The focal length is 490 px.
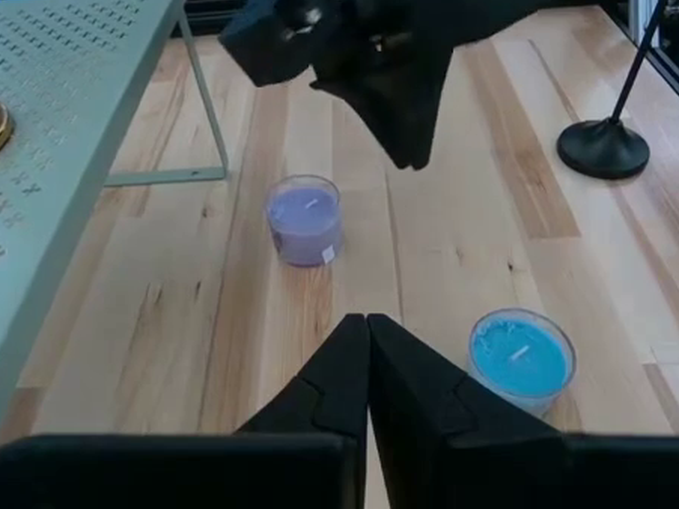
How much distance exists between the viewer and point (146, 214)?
411 millimetres

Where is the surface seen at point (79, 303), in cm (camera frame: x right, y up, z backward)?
(-19.3, -3.6, -35.3)

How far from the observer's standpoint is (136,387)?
30.5 centimetres

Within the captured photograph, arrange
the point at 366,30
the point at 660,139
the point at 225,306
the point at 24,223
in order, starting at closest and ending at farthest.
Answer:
the point at 24,223, the point at 366,30, the point at 225,306, the point at 660,139

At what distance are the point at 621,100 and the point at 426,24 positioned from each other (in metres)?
0.253

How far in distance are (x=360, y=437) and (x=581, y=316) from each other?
0.303m

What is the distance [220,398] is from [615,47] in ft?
1.795

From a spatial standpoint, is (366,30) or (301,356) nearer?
(366,30)

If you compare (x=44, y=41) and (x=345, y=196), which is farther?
(x=345, y=196)

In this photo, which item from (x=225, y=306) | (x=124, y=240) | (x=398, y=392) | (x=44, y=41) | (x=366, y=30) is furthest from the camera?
(x=124, y=240)

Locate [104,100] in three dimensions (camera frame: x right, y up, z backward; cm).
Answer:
(-11.1, 7.3, -22.5)

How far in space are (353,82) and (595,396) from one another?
0.226m

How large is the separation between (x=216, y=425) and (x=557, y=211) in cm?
29.3

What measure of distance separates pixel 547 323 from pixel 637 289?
0.332 feet

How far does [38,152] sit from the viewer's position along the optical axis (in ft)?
0.665

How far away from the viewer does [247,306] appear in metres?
0.342

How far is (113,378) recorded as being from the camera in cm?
31.0

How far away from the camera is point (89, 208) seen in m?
0.188

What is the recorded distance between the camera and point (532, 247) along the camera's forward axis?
14.23 inches

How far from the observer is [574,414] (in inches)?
10.95

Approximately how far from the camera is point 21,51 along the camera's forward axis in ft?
0.882

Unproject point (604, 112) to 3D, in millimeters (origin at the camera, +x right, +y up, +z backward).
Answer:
(249, 134, -464)

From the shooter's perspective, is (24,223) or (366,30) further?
(366,30)
